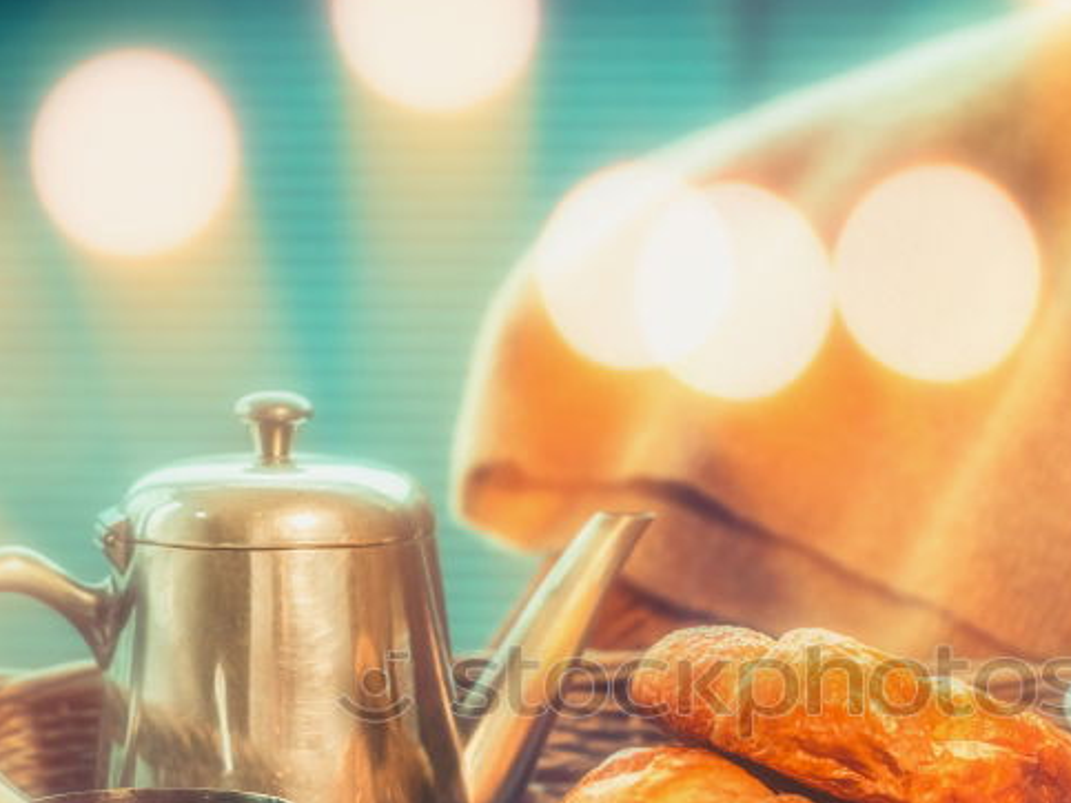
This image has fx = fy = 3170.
the teapot lid @ (273, 493) len:
93 millimeters
distance between the teapot lid @ (273, 493) and the silver teapot @ (291, 639):
47 millimeters
the teapot lid @ (273, 493) observed depth:
989 millimeters
